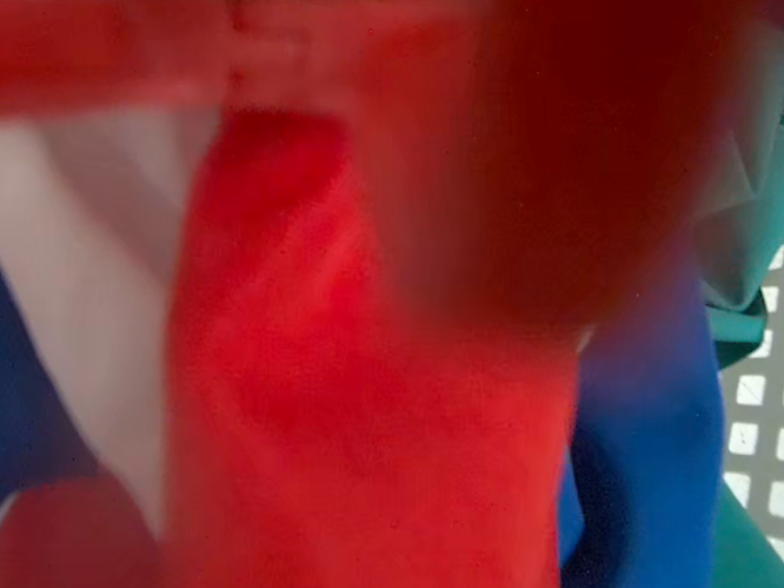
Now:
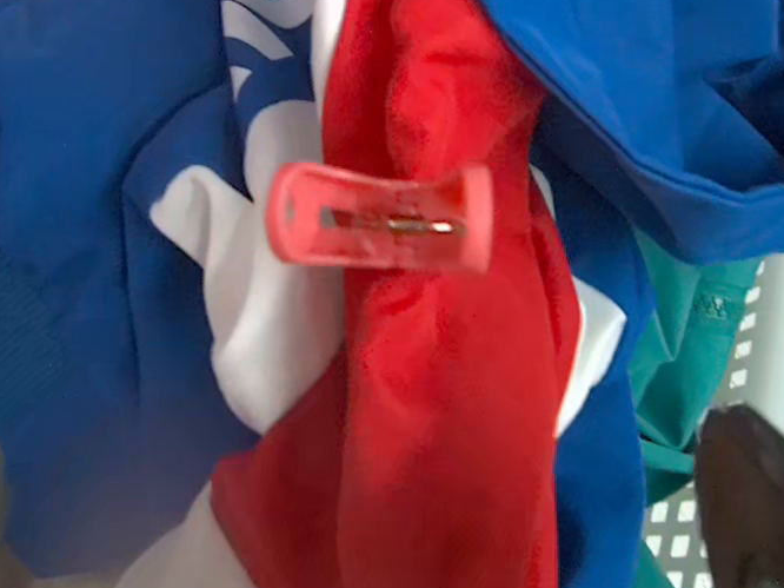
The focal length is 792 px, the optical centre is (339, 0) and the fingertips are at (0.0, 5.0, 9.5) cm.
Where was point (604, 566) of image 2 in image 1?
[668, 544]
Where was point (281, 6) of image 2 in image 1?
out of view
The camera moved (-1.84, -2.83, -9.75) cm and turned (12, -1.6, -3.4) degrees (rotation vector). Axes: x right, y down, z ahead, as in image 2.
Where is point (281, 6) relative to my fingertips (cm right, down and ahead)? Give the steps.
Match in image 1: out of view, so can't triangulate
Depth by eye ≈ 21.1 cm
Right of the camera = (x − centre x) × depth / focal length = (281 − 339) × 21.1 / 792 = -1.5 cm
Down from the camera = (y − centre y) × depth / focal length = (6 − 0) × 21.1 / 792 = 0.2 cm
Offset = (right, down, depth) − fingertips = (-1.5, 0.2, 21.1) − (0.0, 5.0, 9.5) = (-1.5, -4.8, 11.6) cm
If I closed now, would that point be between the fingertips? no
